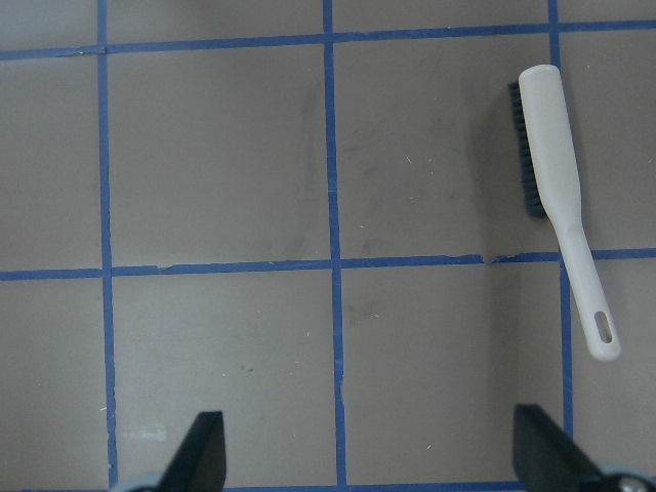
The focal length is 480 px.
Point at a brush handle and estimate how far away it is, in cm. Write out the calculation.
Position in the image: (598, 322)
Opposite edges: (570, 224), (608, 360)
Apparent size = sqrt((608 - 570)^2 + (360 - 224)^2) = 141 px
Actual size ≈ 12.3 cm
Distance from the camera = focal length * actual size / apparent size = 480 * 12.3 / 141 = 41.9 cm
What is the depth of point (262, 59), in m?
0.500
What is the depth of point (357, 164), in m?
0.498
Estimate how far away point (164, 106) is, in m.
0.503
